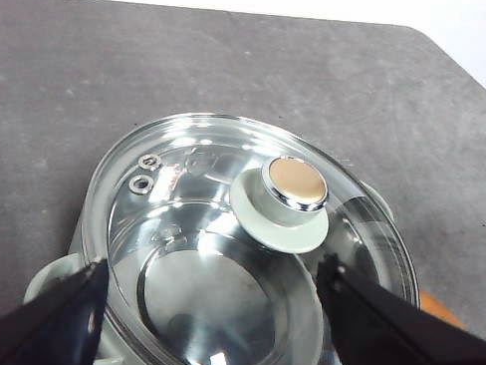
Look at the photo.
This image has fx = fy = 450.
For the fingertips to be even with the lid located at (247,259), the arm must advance 26.9 cm.
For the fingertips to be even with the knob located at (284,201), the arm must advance 13.1 cm.
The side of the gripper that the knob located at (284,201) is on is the right.
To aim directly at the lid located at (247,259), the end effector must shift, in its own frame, down.
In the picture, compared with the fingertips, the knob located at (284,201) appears higher.
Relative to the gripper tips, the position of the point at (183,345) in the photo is lower.
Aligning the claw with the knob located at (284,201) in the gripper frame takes 4.1 cm right and 3.4 cm down.
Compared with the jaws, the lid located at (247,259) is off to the right.
